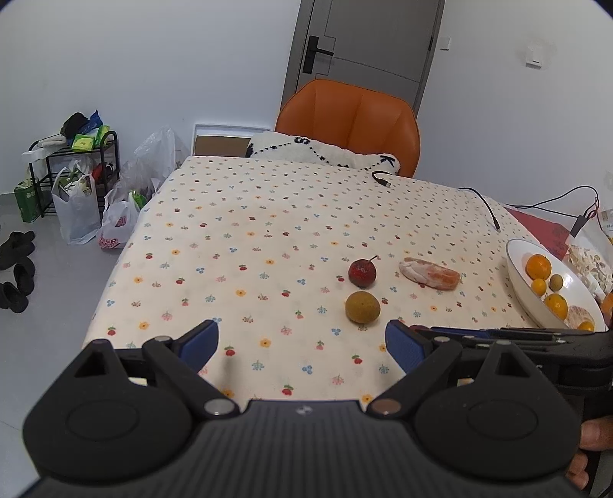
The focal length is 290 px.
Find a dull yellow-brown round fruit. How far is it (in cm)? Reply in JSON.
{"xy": [363, 308], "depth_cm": 20.9}
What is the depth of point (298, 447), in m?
0.047
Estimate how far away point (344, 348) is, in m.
0.197
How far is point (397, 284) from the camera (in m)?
0.268
